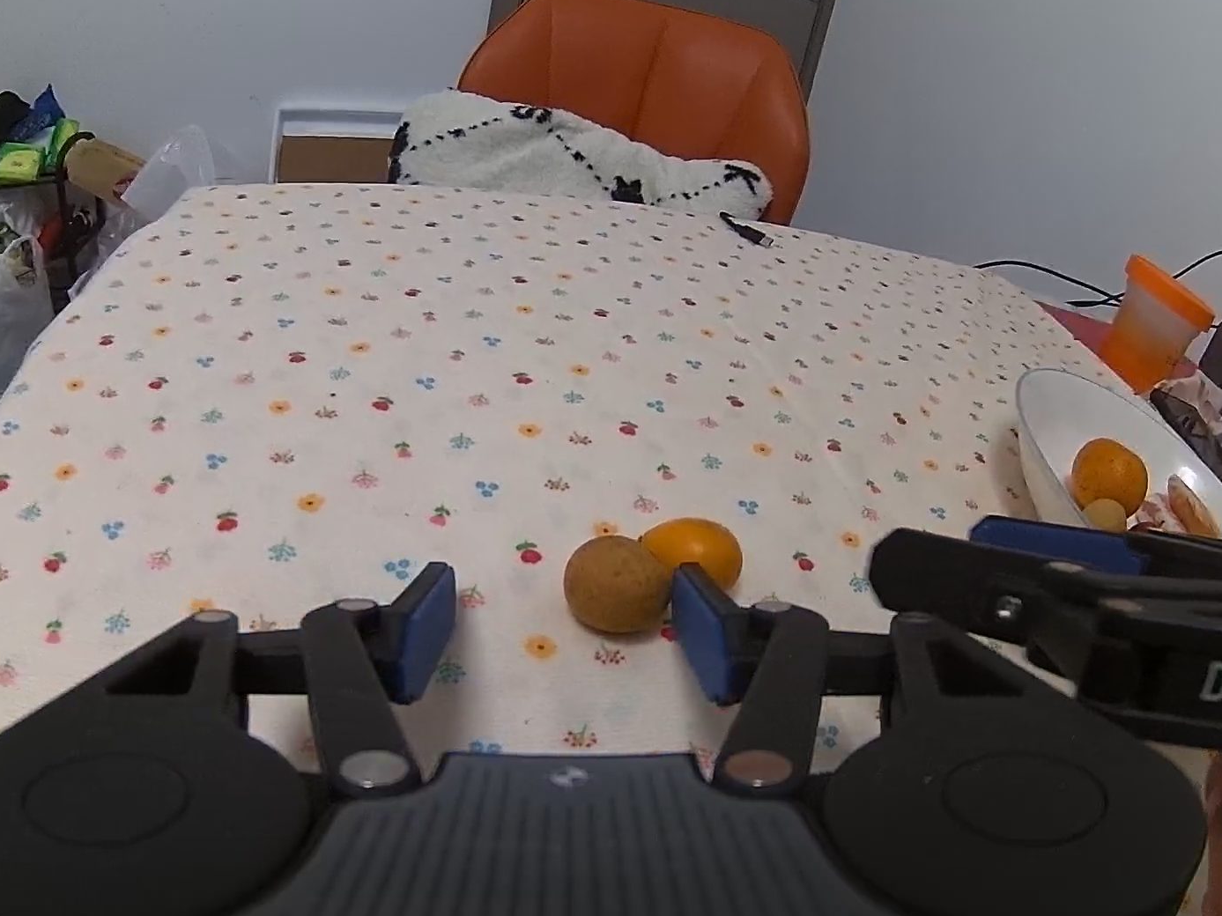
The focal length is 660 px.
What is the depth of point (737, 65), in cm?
78.8
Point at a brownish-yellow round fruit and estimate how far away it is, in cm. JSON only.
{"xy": [615, 582], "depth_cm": 15.9}
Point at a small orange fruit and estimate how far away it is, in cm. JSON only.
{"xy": [1104, 467], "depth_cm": 22.8}
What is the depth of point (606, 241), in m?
0.388
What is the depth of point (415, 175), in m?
0.745
